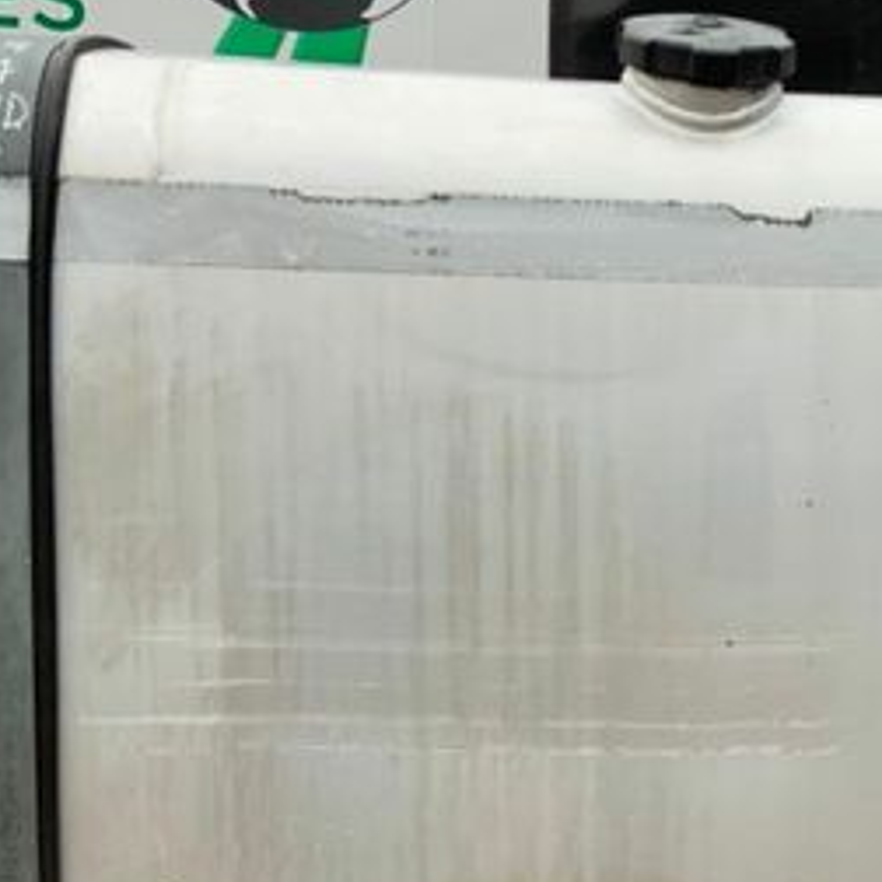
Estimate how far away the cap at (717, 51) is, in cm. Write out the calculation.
Edges: (618, 41), (796, 62)
Actual span ≈ 12.5 cm
Span in pixels = √((796 - 618)² + (62 - 41)²) = 179 px
Focal length ≈ 1760 px
Depth = focal length × actual span / span in pixels = 1760 × 12.5 / 179 = 122.9 cm
